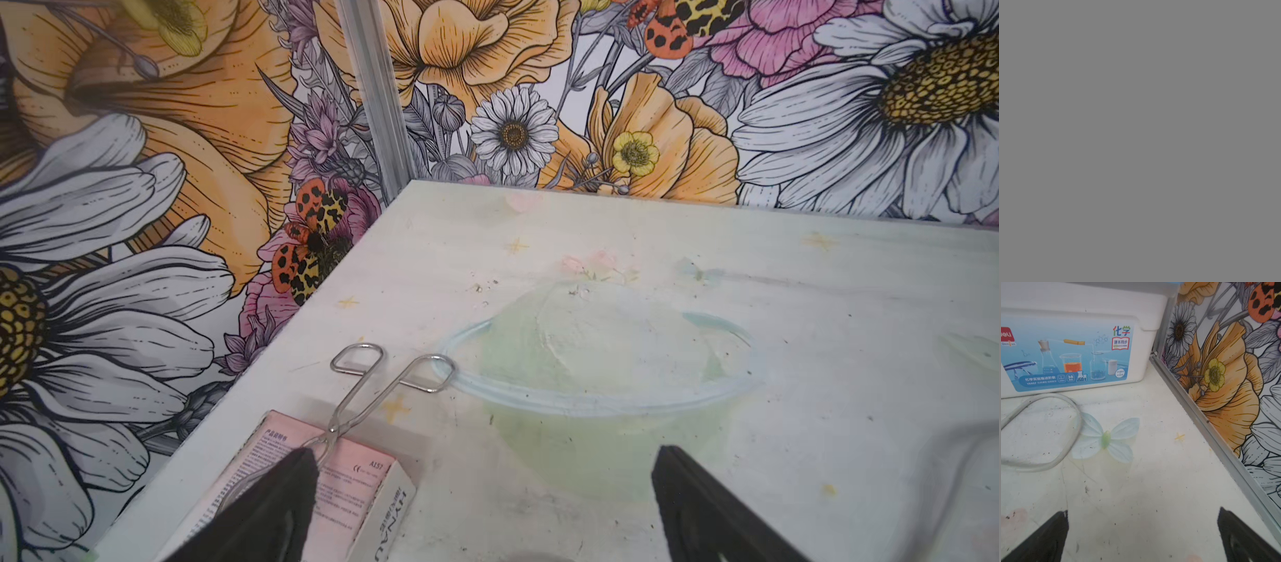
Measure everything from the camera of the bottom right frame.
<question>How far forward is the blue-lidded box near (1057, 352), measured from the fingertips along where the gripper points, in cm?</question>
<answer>18.0</answer>
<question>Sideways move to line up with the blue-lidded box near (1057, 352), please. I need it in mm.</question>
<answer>125 left</answer>
